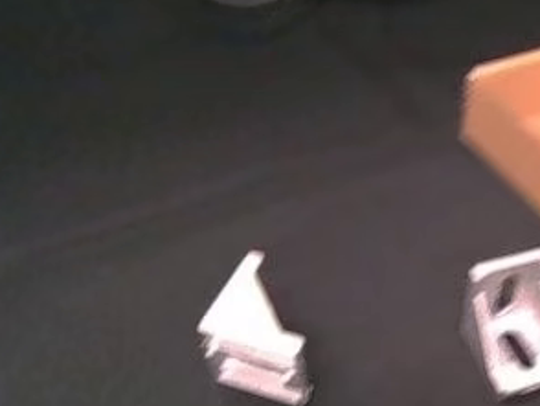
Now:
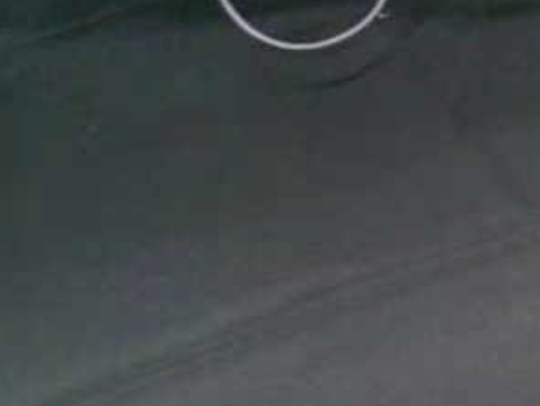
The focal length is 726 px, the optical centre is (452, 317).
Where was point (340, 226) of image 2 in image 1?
[283, 134]
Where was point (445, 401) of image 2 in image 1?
[384, 242]
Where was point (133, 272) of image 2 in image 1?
[108, 160]
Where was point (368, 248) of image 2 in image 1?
[308, 149]
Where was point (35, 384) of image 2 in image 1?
[34, 237]
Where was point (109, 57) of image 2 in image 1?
[45, 4]
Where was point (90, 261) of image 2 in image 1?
[66, 152]
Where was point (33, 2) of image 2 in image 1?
out of view
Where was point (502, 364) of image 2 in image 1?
[422, 220]
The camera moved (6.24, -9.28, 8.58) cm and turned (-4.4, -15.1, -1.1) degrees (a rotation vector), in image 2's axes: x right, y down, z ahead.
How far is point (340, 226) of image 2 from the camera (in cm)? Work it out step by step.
In image 1: (283, 134)
Lens distortion: small
Corrected for the turn = (283, 134) rotated by (4.4, 15.1, 1.1) degrees = (480, 77)
Disparity in y = 77 − 226 = -149 px
Pixels from centre = 77 − 317 = -240 px
Depth = (focal length × move down − pixels from centre × move ahead) ÷ disparity = (726 × (-9.28) − (-240) × 8.58) ÷ (-149) = (-6737.28 − (-2059.2)) ÷ (-149) = -4678.08 ÷ (-149) = 31.4 cm
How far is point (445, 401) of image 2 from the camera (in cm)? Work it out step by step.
In image 1: (384, 242)
Lens distortion: small
Corrected for the turn = (384, 242) rotated by (4.4, 15.1, 1.1) degrees = (579, 184)
Disparity in y = 184 − 401 = -217 px
Pixels from centre = 184 − 317 = -133 px
Depth = (focal length × move down − pixels from centre × move ahead) ÷ disparity = (726 × (-9.28) − (-133) × 8.58) ÷ (-217) = (-6737.28 − (-1141.14)) ÷ (-217) = -5596.14 ÷ (-217) = 25.8 cm
